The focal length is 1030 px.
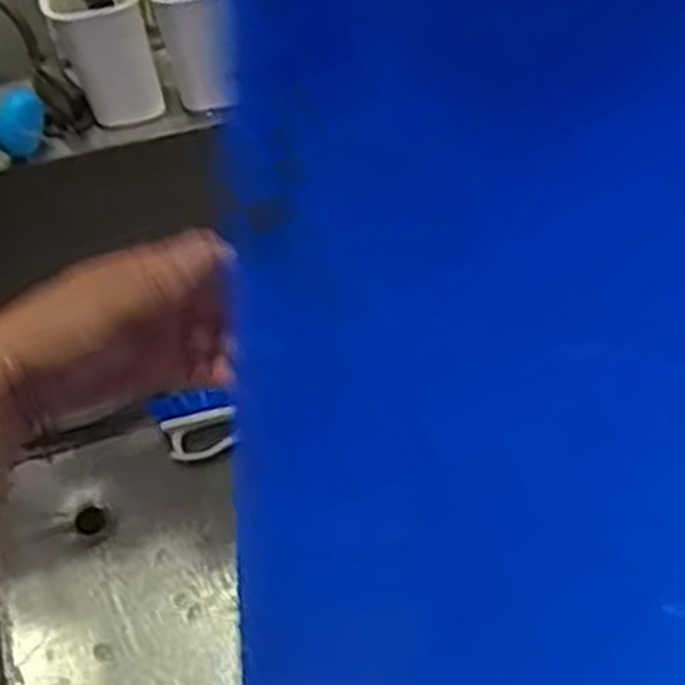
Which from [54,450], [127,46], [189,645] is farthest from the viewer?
[54,450]

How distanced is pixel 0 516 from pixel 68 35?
55.2 cm

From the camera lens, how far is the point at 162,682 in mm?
1004

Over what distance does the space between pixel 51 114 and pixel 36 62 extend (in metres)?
0.05

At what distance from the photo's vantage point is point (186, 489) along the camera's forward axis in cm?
116.3

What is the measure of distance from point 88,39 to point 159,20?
54 millimetres

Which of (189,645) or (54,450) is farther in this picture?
(54,450)

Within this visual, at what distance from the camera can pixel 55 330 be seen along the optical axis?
0.50m

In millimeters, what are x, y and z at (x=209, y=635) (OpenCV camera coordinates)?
(-132, 293, 1029)

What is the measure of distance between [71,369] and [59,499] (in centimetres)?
68.4

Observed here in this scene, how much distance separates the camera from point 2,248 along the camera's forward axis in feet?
2.90

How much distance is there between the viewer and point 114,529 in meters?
1.12

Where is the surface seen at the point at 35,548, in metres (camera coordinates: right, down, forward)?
(-0.324, 0.221, 1.124)

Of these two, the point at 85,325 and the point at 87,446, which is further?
the point at 87,446

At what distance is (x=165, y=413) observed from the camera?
44.70 inches

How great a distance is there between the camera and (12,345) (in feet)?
1.64

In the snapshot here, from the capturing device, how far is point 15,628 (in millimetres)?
1084

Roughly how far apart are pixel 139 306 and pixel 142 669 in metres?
0.64

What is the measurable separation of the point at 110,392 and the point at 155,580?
1.895ft

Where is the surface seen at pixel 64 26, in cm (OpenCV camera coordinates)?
(-19.6, -22.4, 79.5)

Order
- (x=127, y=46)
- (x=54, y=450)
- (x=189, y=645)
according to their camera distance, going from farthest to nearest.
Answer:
1. (x=54, y=450)
2. (x=189, y=645)
3. (x=127, y=46)

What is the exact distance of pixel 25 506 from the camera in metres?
1.14

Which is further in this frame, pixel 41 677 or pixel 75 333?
pixel 41 677
